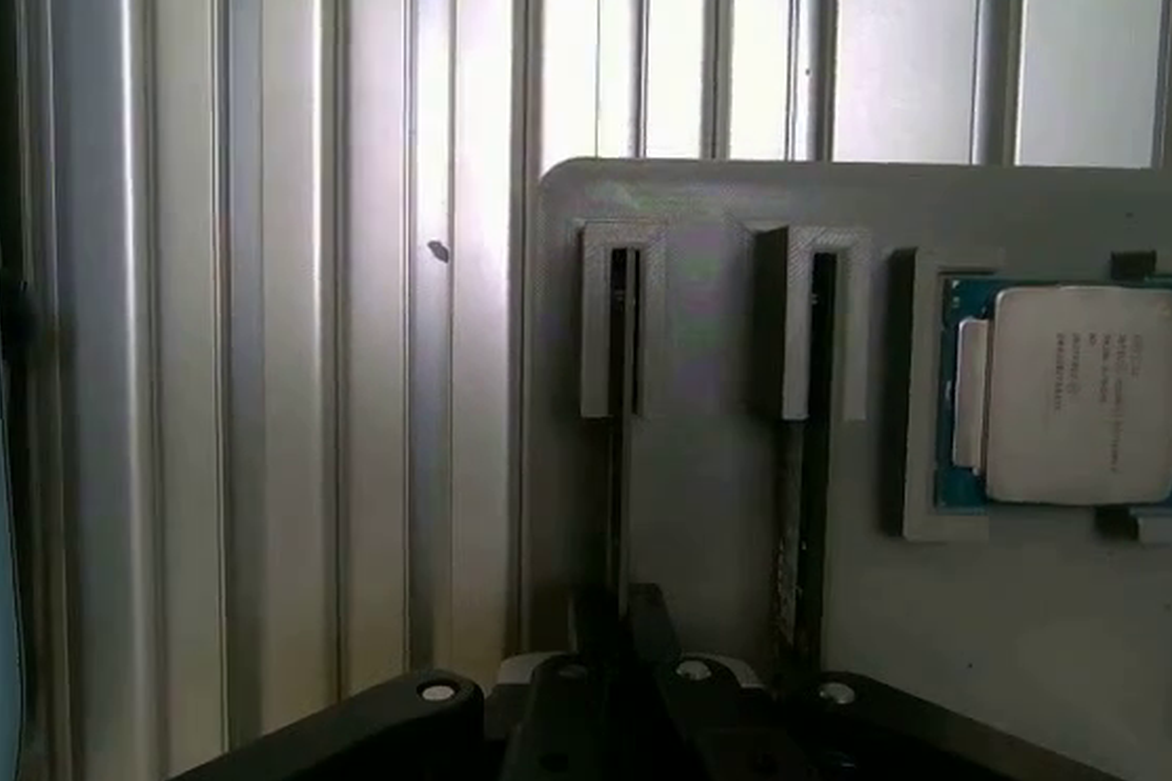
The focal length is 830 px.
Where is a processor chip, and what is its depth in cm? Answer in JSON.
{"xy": [1072, 379], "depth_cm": 15.7}
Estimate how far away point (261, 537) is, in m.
0.180
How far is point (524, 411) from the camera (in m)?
0.177
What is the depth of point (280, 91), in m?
0.174
